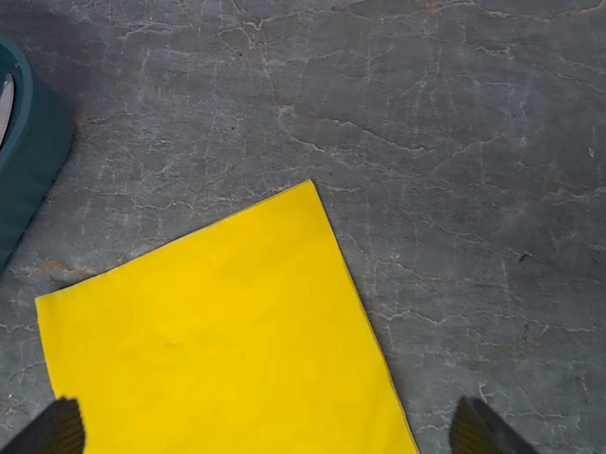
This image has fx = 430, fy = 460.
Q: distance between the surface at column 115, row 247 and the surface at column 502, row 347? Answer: Around 24.7 centimetres
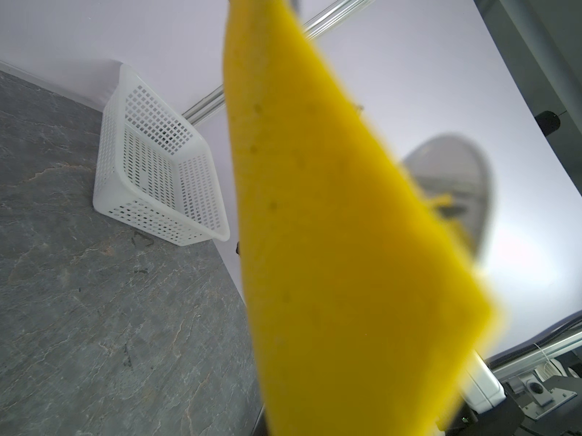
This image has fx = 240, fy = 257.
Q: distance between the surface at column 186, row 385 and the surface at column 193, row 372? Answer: Around 2.6 centimetres
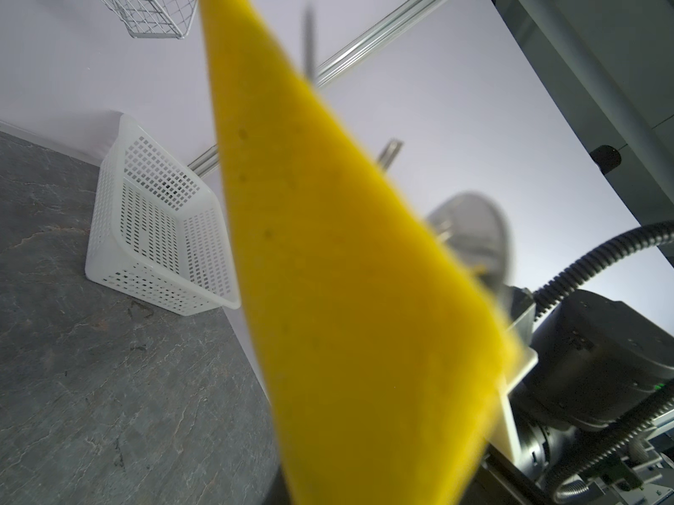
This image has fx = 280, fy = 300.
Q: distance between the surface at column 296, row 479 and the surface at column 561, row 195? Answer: Around 84.0 centimetres
